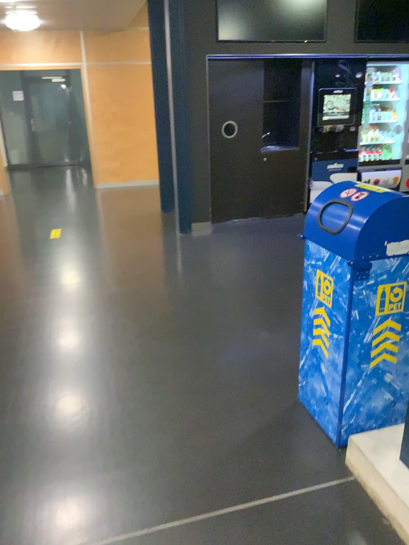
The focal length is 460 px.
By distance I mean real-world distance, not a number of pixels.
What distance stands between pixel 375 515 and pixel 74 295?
2.63 m

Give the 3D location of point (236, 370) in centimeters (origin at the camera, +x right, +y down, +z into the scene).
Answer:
(18, 58, 255)

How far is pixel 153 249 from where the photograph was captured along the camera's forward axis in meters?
4.62

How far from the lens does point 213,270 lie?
4.01 m

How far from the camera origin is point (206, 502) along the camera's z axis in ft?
5.61

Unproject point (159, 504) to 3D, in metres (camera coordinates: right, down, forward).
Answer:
(-0.16, 0.90, 1.71)

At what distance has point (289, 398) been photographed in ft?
7.62

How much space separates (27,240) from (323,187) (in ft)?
12.7

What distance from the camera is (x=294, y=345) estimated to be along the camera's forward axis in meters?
2.79

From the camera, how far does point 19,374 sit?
256cm

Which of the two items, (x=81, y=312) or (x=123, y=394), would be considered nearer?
(x=123, y=394)

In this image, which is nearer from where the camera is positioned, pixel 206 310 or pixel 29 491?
pixel 29 491

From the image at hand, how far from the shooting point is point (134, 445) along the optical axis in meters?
2.01

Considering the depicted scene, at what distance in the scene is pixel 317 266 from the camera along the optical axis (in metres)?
1.83

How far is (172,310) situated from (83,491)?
64.5 inches

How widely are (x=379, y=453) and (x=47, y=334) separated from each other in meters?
2.14

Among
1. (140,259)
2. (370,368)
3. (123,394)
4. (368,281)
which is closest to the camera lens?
(368,281)

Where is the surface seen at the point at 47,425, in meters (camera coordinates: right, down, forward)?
(-0.74, 0.75, 2.15)

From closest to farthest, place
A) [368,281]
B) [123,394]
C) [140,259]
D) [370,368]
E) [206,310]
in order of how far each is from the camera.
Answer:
[368,281]
[370,368]
[123,394]
[206,310]
[140,259]

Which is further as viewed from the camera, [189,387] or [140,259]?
[140,259]

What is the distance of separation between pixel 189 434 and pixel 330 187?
4.13 feet

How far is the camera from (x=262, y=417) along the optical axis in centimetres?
218

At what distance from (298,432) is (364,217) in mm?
1035
